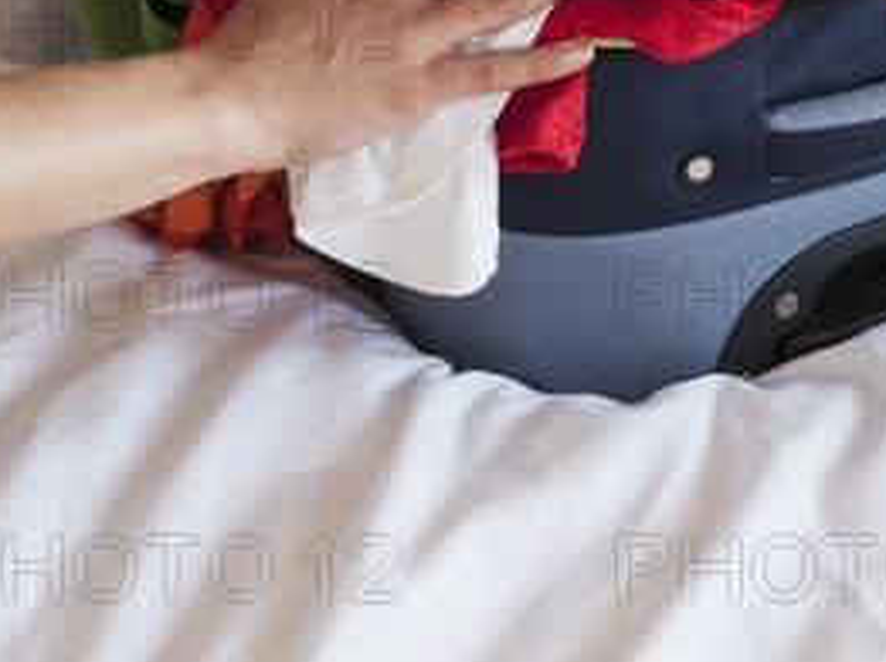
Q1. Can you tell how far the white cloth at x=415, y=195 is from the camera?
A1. 1.94 metres

